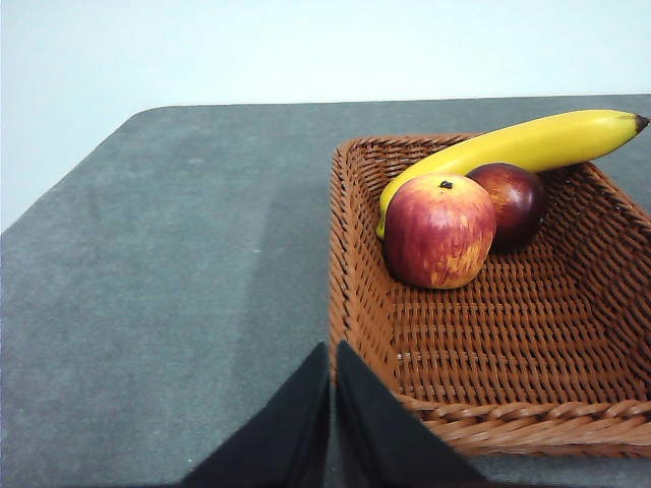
### Find the depth of the spot at [367, 191]. I need it in inches.
15.8

### Find the depth of the spot at [103, 241]. I need it in inches.
15.4

### Find the depth of the spot at [418, 378]. I need it in inches.
10.0

### Find the depth of the spot at [532, 211]. I need it in inches.
12.8

### Find the depth of the spot at [222, 426]. I need it in inches.
9.4

### Find the depth of the spot at [127, 370]. I need it in inches.
10.7

### Depth to the spot at [280, 380], please. I need it in inches.
10.4

